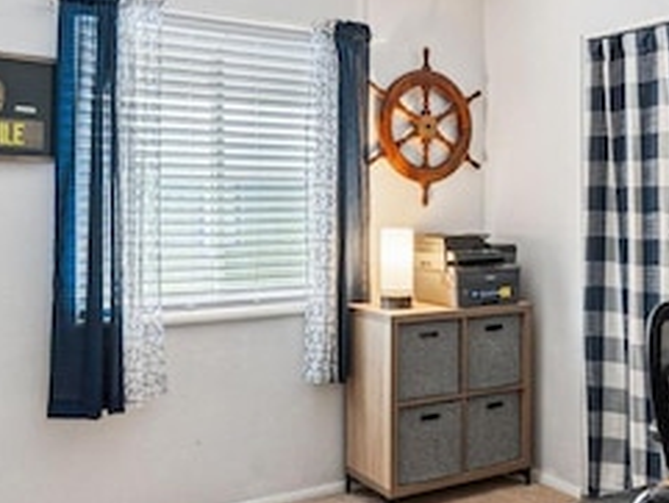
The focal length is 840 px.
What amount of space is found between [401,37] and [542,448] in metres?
2.03

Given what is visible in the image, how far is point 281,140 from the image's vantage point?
3.68 metres

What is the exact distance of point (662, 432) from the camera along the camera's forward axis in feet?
5.62

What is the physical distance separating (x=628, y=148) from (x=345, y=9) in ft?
4.57

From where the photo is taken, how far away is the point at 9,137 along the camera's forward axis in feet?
10.4

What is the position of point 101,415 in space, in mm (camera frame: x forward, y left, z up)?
(3230, 850, -611)

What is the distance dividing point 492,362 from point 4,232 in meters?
2.03

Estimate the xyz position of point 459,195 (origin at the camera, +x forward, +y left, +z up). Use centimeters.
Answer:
(410, -63, 27)

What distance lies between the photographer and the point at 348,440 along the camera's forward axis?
12.5 feet

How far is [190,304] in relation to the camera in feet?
11.6

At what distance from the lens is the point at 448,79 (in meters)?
4.00

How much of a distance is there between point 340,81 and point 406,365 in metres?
1.26

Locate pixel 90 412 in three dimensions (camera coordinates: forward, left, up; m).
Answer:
(3.20, 0.88, -0.59)

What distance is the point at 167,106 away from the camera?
11.3 ft

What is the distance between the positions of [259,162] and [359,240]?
546 mm

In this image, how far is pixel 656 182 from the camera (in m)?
3.28

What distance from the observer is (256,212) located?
3650mm

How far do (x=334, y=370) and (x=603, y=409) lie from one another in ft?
3.88
